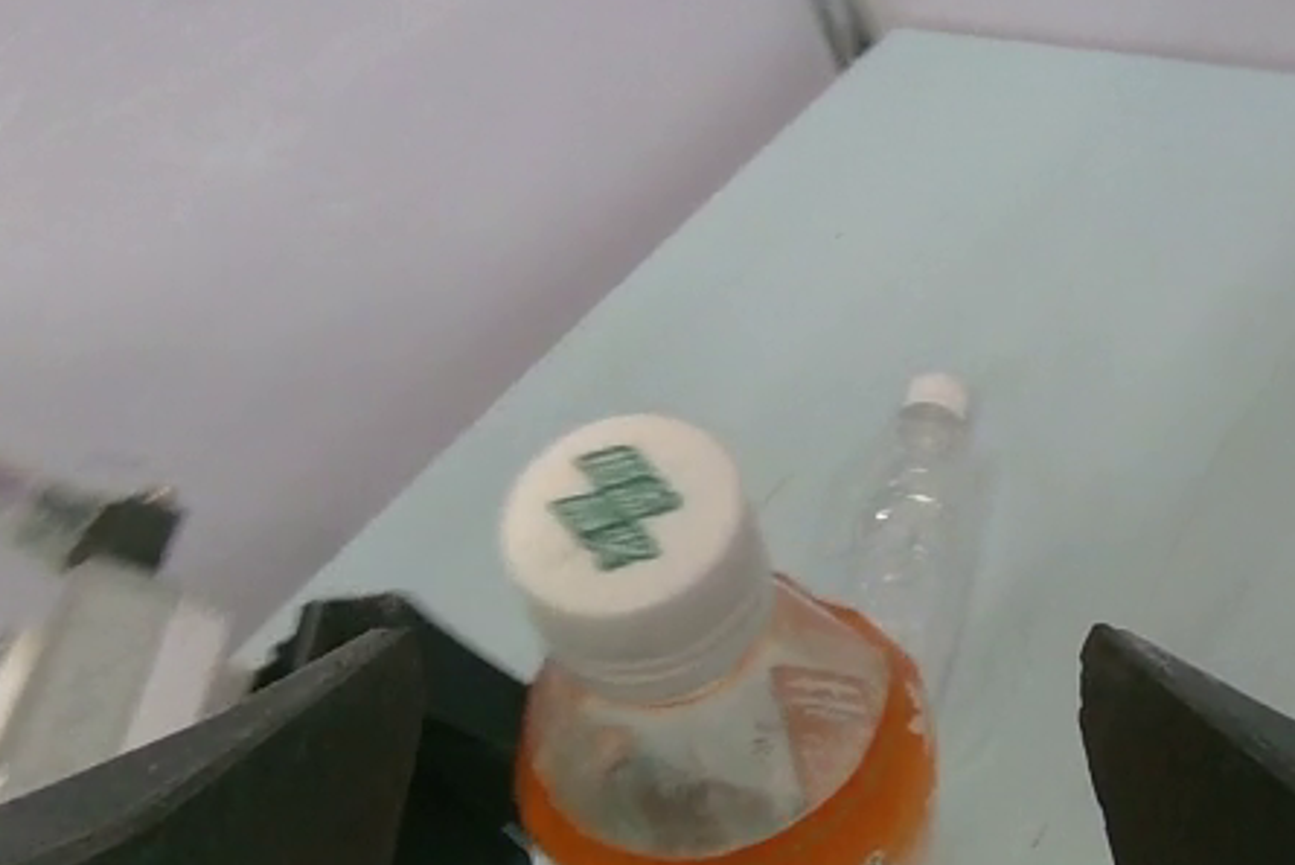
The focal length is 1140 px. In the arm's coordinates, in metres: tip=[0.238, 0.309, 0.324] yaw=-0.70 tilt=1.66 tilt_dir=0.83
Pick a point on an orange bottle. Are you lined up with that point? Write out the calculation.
Orange bottle: at (726, 767)
Spot straight below the gripper: (746, 653)
Offset right in the image ≈ -0.012 m
Offset up in the image ≈ -0.002 m
Image right, in the arm's axes = (cos(yaw), sin(yaw)) = (cos(-0.70), sin(-0.70)) = (0.765, -0.644)
Image up, in the arm's axes = (-sin(yaw), cos(yaw)) = (0.644, 0.765)
Move = offset right × image right + offset up × image up = -0.012 × (0.765, -0.644) + (-0.002) × (0.644, 0.765) = (-0.010, 0.006) m
Target = tip + move = (0.238, 0.309) + (-0.010, 0.006) = (0.228, 0.315) m
Distance to move = √((-0.010)² + 0.006²) = 0.012 m
Lined up (within 0.02 m)? 0.012 < 0.02, so yes
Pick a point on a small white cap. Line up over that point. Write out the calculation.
Small white cap: at (932, 388)
Spot straight below the gripper: (746, 653)
Offset right in the image ≈ -0.013 m (measured parallel to the ground, though from here the point appears right of the landing spot)
Offset up in the image ≈ 0.343 m
Image right, in the arm's axes = (cos(yaw), sin(yaw)) = (cos(-0.70), sin(-0.70)) = (0.765, -0.644)
Image up, in the arm's axes = (-sin(yaw), cos(yaw)) = (0.644, 0.765)
Move = offset right × image right + offset up × image up = -0.013 × (0.765, -0.644) + 0.343 × (0.644, 0.765) = (0.211, 0.271) m
Target = tip + move = (0.238, 0.309) + (0.211, 0.271) = (0.449, 0.580) m
Distance to move = √(0.211² + 0.271²) = 0.343 m
Already lined up (within 0.02 m)? 0.343 ≥ 0.02, so no
